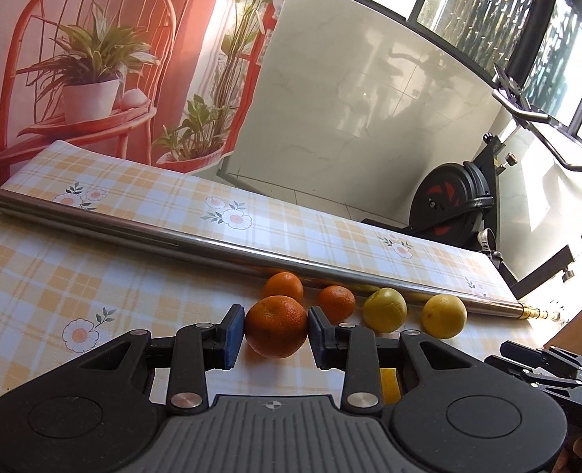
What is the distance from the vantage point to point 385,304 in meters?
0.285

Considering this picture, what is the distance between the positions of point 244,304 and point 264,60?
1.128m

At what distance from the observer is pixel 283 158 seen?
1.373 meters

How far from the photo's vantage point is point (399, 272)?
40.9cm

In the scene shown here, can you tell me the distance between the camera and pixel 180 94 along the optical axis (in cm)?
70.5

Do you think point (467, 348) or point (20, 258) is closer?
point (20, 258)

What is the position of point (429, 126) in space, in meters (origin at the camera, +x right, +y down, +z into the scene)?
(0.714, -0.559, 1.340)

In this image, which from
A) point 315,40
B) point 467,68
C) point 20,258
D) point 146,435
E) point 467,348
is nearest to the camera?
point 146,435

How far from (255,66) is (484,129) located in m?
1.251

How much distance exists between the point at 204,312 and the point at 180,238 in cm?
7.3

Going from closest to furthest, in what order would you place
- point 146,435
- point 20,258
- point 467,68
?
point 146,435 → point 20,258 → point 467,68

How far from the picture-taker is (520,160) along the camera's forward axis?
109.4cm

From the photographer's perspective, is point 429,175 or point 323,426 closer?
point 323,426

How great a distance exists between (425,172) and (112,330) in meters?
1.617

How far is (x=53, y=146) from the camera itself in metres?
0.344

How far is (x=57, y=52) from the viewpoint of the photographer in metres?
0.317

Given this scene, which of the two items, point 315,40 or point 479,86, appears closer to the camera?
point 315,40

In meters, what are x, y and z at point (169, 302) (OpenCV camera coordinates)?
(-0.105, 0.057, 0.241)

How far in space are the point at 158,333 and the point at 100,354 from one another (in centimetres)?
15.6

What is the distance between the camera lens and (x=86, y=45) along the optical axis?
1.189 feet

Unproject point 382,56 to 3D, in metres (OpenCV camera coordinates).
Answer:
(0.419, -0.801, 1.116)

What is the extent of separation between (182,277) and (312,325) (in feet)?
0.575

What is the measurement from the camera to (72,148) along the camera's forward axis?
364 mm
